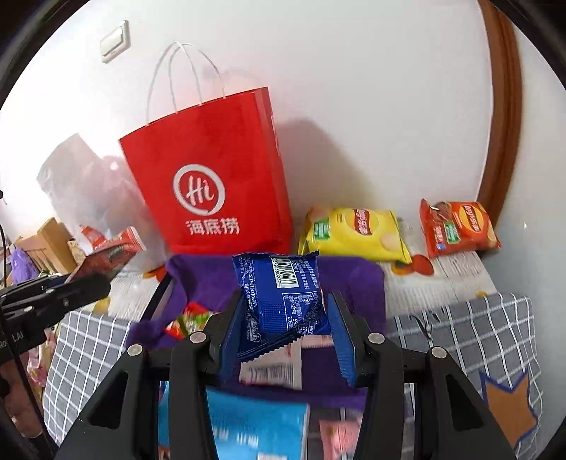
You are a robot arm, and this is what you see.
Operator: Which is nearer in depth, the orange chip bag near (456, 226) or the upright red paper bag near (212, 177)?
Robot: the upright red paper bag
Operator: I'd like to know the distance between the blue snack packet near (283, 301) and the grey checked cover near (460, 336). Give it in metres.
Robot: 0.281 m
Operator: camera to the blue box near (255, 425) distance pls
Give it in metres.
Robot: 0.140 m
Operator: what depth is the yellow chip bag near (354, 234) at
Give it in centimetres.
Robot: 34.4 cm
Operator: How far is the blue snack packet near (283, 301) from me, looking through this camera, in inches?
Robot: 4.2 in
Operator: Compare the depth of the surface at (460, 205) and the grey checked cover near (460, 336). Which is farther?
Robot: the surface at (460, 205)
